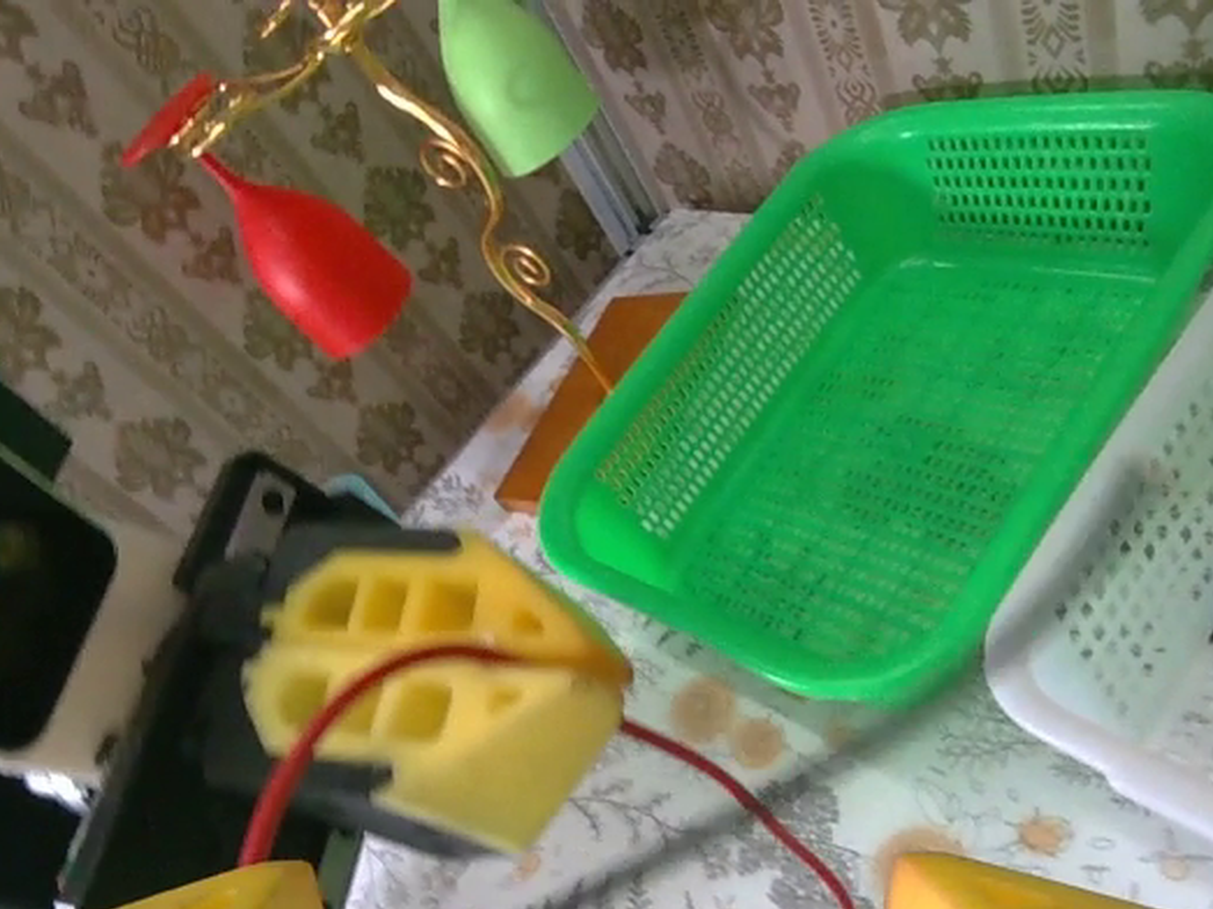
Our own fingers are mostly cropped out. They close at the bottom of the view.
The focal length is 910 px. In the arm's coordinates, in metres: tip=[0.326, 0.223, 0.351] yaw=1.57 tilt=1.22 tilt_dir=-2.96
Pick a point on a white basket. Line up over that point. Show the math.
White basket: at (1121, 682)
Where the gripper would land: below the picture
Gap right in the picture ~ 0.098 m
Gap up in the picture ~ 0.173 m
Picture right, in the arm's axes = (cos(yaw), sin(yaw)) = (cos(1.57), sin(1.57)) = (0.001, 1.000)
Picture up, in the arm's axes = (-sin(yaw), cos(yaw)) = (-1.000, 0.001)
Move = gap right * picture right + gap up * picture up = 0.098 * (0.001, 1.000) + 0.173 * (-1.000, 0.001) = (-0.173, 0.098) m
Goal = tip + move = (0.326, 0.223) + (-0.173, 0.098) = (0.153, 0.321) m
Length of the move = sqrt((-0.173)**2 + 0.098**2) = 0.199 m
Lined up to begin with (within 0.02 m)? 0.199 >= 0.02, so no
